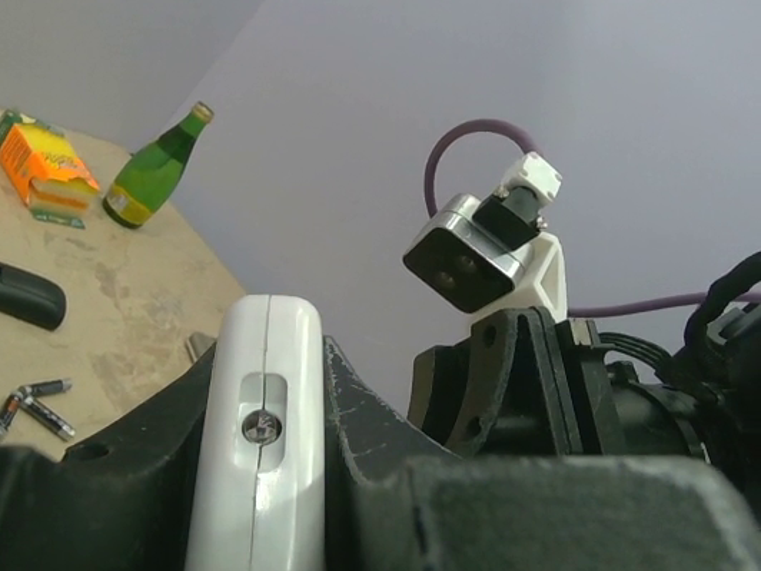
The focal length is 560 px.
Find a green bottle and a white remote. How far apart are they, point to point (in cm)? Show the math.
Green bottle: at (146, 182), depth ≈ 70.3 cm
White remote: at (256, 533), depth ≈ 6.4 cm
Difference across the image ≈ 24.0 cm
Depth difference = 70.3 − 6.4 = 63.9 cm
Total distance = √(difference across the image² + depth difference²) = √(24.0² + 63.9²) = 68.3 cm
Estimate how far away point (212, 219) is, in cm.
93.5
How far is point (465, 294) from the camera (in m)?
0.239
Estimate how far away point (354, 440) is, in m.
0.082
